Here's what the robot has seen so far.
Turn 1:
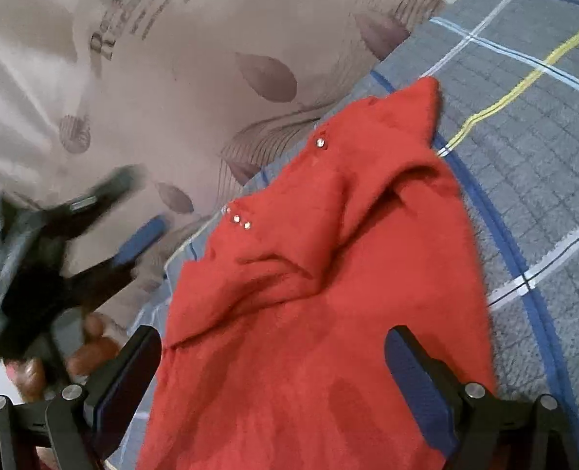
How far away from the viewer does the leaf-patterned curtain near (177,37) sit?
Approximately 28.6 cm.
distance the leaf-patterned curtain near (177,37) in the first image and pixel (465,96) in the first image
Approximately 31.3 cm.
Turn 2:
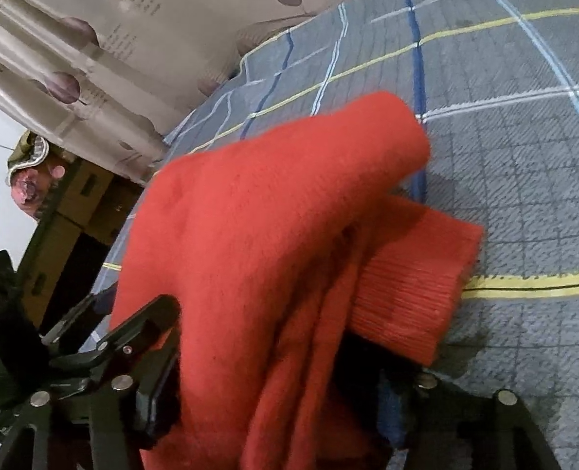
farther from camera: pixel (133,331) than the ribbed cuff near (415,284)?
Yes.
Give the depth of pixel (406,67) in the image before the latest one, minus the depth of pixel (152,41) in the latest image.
-23.6 cm.
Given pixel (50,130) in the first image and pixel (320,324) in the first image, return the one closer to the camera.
Pixel (320,324) in the first image.
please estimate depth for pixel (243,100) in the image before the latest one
Approximately 35.6 cm.
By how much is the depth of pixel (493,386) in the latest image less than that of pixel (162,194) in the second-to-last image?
42.1 cm.
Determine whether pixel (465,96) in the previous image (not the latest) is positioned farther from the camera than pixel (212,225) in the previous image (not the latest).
No.
